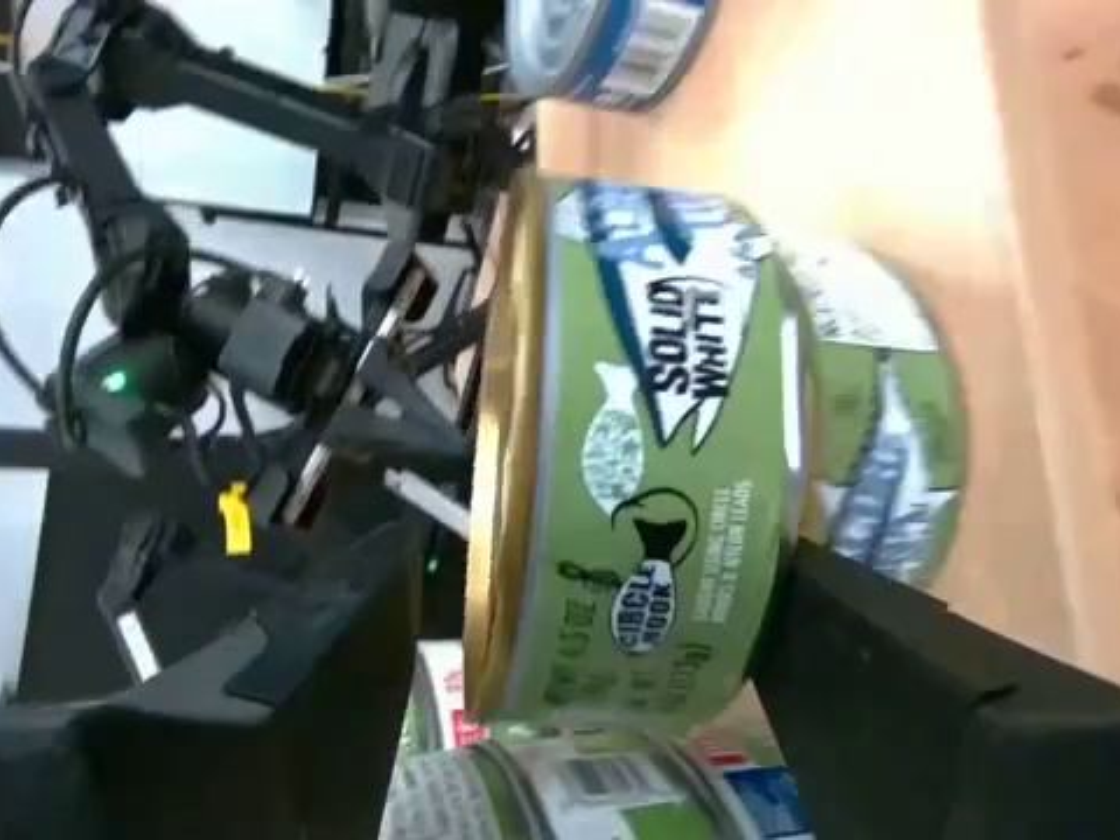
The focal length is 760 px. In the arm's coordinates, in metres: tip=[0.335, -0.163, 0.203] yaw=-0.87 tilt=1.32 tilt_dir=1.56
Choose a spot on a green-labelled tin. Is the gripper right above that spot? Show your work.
Green-labelled tin: at (890, 430)
Going straight down, the gripper lands at: (917, 570)
Offset right in the image: about 0.013 m (measured parallel to the ground, though from here the point appears left of the landing spot)
Offset up in the image: about 0.020 m
Image right, in the arm's axes = (cos(yaw), sin(yaw)) = (cos(-0.87), sin(-0.87)) = (0.645, -0.764)
Image up, in the arm's axes = (-sin(yaw), cos(yaw)) = (0.764, 0.645)
Move = offset right * image right + offset up * image up = 0.013 * (0.645, -0.764) + 0.020 * (0.764, 0.645) = (0.024, 0.003) m
New position = tip + move = (0.335, -0.163) + (0.024, 0.003) = (0.359, -0.160) m
Distance to move = sqrt(0.024^2 + 0.003^2) = 0.024 m
Lined up (within 0.02 m)? 0.024 >= 0.02, so no
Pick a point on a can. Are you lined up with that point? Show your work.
Can: at (600, 50)
Going straight down, the gripper lands at: (917, 570)
Offset right in the image: about -0.048 m
Offset up in the image: about 0.146 m
Image right, in the arm's axes = (cos(yaw), sin(yaw)) = (cos(-0.87), sin(-0.87)) = (0.645, -0.764)
Image up, in the arm's axes = (-sin(yaw), cos(yaw)) = (0.764, 0.645)
Move = offset right * image right + offset up * image up = -0.048 * (0.645, -0.764) + 0.146 * (0.764, 0.645) = (0.081, 0.131) m
New position = tip + move = (0.335, -0.163) + (0.081, 0.131) = (0.416, -0.032) m
Distance to move = sqrt(0.081^2 + 0.131^2) = 0.154 m
Lined up (within 0.02 m)? 0.154 >= 0.02, so no
